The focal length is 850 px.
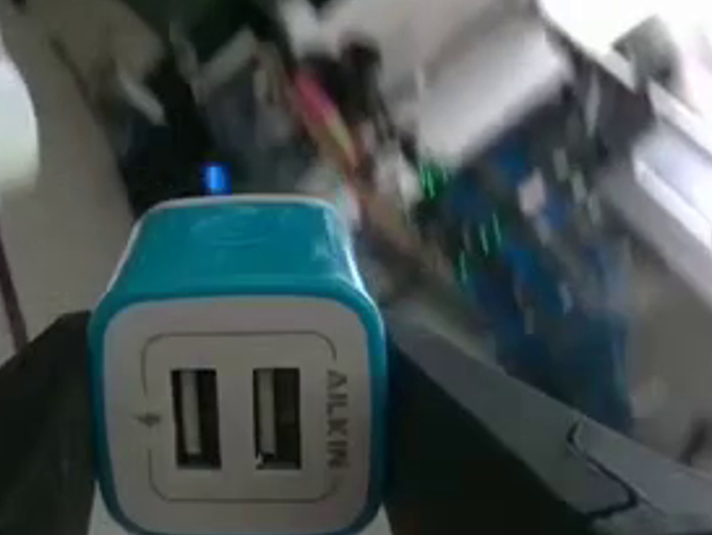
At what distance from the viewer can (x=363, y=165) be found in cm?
362.6

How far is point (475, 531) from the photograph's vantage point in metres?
0.079

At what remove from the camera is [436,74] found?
4.596m

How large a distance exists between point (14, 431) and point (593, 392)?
16.036 feet

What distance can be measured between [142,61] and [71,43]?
0.389 metres

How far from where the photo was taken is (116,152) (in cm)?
387.2

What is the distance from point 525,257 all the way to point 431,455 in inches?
189.14

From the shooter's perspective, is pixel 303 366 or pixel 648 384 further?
pixel 648 384

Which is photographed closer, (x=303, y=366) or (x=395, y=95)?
(x=303, y=366)

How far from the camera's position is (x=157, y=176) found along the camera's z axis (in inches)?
141.82

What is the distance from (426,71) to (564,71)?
69.2 cm

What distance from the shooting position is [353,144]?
367.6 cm

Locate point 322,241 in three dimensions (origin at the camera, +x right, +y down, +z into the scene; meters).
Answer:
(-0.004, -0.003, 0.100)

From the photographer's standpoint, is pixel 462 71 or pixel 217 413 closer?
pixel 217 413

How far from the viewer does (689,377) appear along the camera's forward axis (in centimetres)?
470.6

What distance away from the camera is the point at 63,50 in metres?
4.180

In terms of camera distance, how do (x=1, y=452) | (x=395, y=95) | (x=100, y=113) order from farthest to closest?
1. (x=395, y=95)
2. (x=100, y=113)
3. (x=1, y=452)

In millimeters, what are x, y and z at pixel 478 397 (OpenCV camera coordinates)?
(11, 12, 84)

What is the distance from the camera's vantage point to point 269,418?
3.62 inches

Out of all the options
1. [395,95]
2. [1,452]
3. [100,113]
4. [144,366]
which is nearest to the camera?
[1,452]

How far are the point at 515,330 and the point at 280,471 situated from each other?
15.878 feet

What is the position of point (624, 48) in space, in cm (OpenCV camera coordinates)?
(136.4, -114.9, 475.6)

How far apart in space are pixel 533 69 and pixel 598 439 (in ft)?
15.612
